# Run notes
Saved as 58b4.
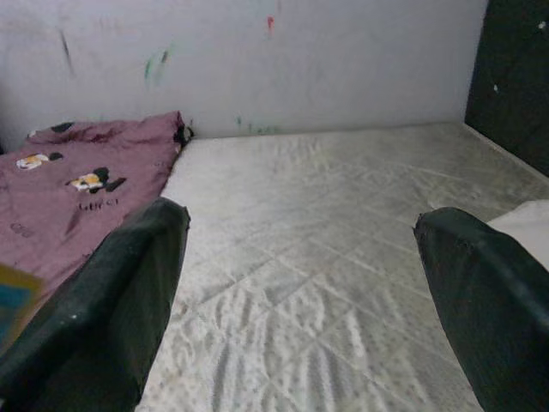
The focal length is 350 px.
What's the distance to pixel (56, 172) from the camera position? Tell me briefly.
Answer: Pixel (56, 172) sits about 1118 millimeters away.
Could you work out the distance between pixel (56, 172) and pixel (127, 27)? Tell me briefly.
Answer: That's roughly 544 millimeters.
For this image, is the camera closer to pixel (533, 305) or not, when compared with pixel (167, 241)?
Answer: yes
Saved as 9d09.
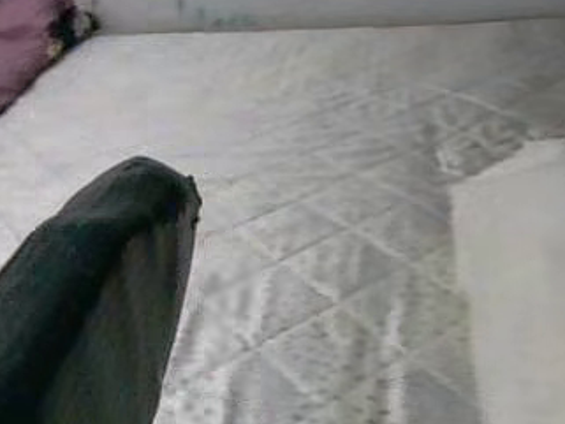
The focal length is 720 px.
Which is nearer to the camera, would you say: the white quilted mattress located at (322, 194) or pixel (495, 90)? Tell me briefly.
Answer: That's the white quilted mattress located at (322, 194).
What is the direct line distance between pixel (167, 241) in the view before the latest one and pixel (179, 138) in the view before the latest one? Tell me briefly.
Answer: ~1262 millimeters
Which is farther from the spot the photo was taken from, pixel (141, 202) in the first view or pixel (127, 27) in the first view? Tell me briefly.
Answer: Pixel (127, 27) in the first view is further away.
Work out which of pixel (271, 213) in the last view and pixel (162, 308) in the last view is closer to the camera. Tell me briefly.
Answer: Pixel (162, 308) in the last view is the nearer one.
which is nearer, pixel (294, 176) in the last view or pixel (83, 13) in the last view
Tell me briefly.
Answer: Pixel (294, 176) in the last view is in front.
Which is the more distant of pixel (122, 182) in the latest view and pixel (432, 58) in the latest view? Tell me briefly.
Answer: Pixel (432, 58) in the latest view sits farther back.
